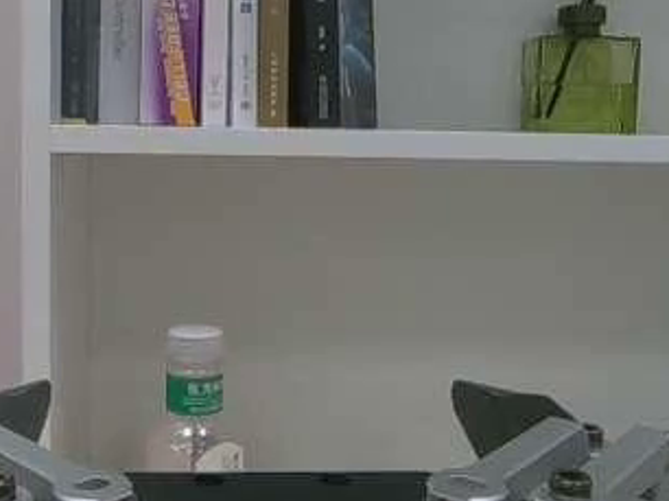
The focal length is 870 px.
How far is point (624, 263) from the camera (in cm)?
81.1
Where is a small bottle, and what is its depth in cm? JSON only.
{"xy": [582, 68], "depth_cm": 75.9}
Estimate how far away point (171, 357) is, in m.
0.596
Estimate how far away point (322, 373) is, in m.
0.809
